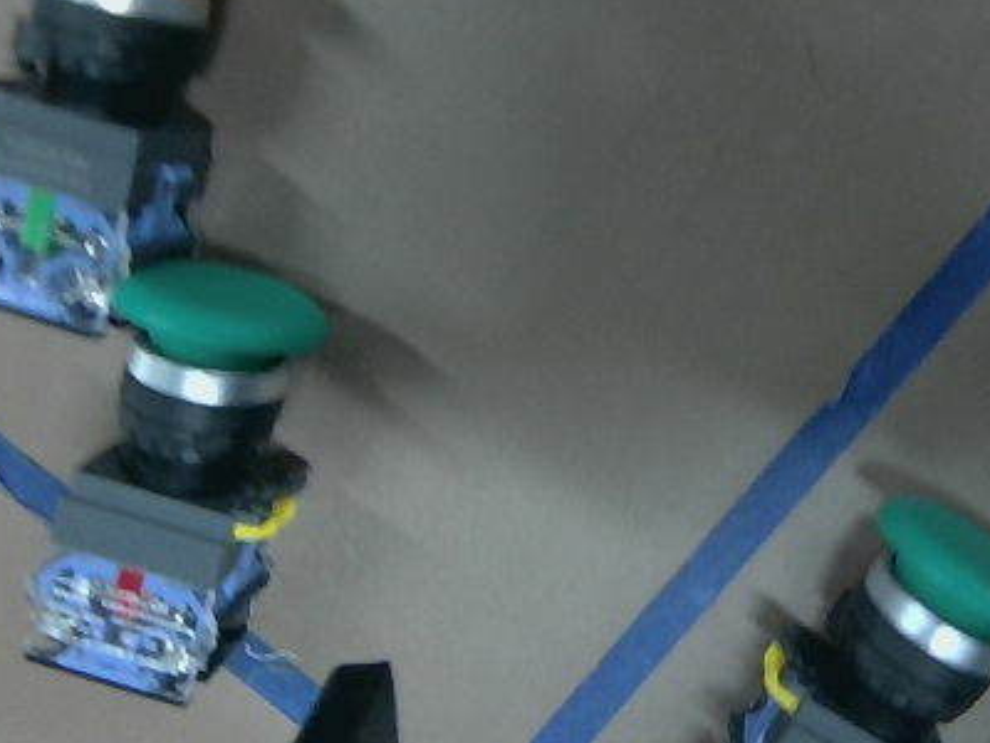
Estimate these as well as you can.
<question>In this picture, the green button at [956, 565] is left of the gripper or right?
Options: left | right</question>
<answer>right</answer>
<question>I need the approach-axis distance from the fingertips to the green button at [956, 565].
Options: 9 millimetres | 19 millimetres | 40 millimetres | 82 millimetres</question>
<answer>40 millimetres</answer>
